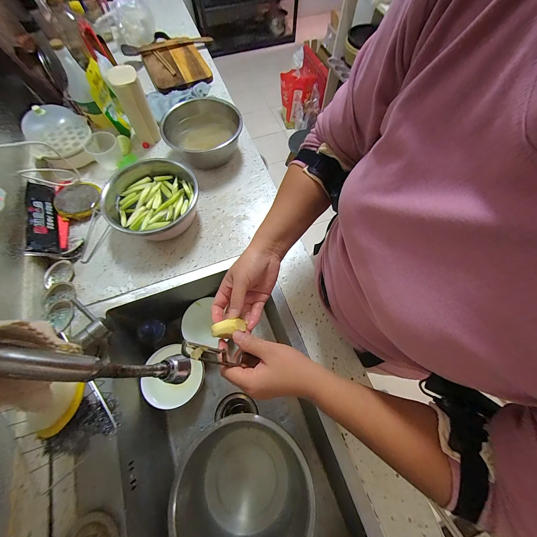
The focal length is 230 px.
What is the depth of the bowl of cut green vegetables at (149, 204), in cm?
55.9
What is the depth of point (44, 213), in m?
0.551
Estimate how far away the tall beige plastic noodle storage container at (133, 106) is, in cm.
64.1
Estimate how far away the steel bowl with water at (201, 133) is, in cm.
64.5
